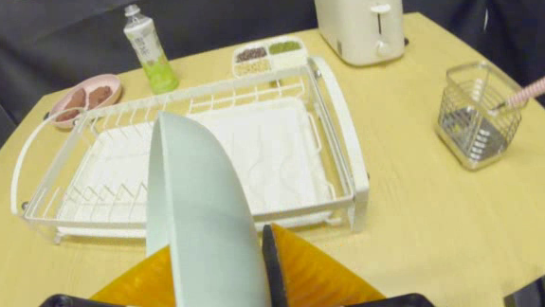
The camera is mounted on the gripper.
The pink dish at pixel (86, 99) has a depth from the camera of 0.656 m.
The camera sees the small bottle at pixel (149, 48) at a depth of 0.538 m.
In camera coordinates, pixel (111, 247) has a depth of 0.330 m.
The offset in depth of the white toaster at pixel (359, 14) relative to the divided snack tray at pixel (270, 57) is -0.186 m.
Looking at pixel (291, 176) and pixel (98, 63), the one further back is pixel (98, 63).
